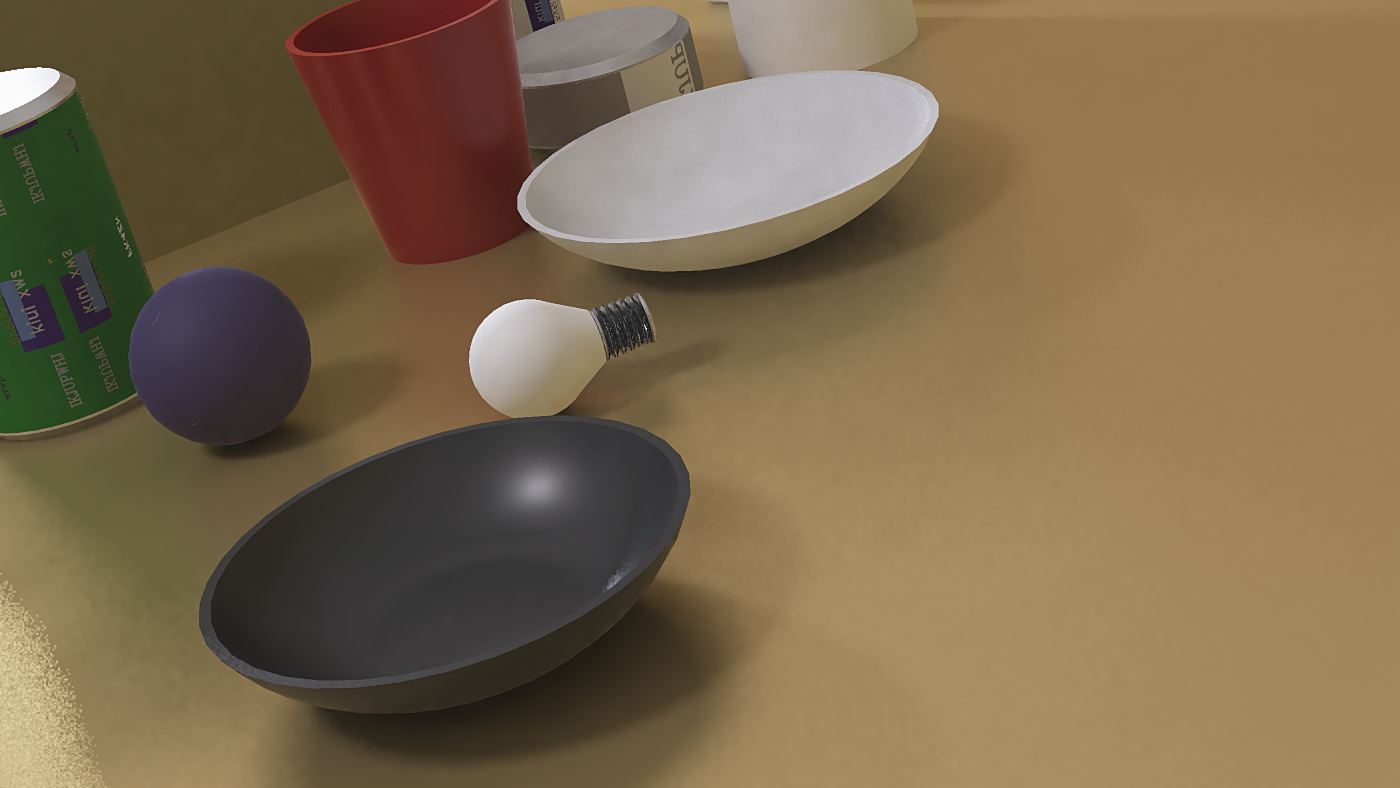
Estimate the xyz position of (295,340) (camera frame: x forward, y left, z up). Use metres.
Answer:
(0.676, 0.127, 0.017)

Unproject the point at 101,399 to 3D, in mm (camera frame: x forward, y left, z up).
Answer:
(732, 203, -2)

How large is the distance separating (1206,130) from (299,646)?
1.211 ft

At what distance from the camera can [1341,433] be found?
539 millimetres

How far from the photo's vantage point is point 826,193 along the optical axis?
0.759 metres

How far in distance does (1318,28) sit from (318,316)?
1.260 ft

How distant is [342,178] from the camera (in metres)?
0.914

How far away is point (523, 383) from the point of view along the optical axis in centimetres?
63.6

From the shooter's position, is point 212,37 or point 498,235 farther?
point 212,37

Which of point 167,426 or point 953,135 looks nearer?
point 167,426

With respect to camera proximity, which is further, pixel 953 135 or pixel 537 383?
pixel 953 135

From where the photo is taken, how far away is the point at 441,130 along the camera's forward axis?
2.524 feet

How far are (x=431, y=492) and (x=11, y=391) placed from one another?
0.209 metres

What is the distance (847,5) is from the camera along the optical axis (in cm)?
87.5

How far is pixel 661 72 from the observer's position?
86.7cm

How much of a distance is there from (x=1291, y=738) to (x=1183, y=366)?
172mm

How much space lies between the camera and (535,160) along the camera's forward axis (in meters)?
0.880
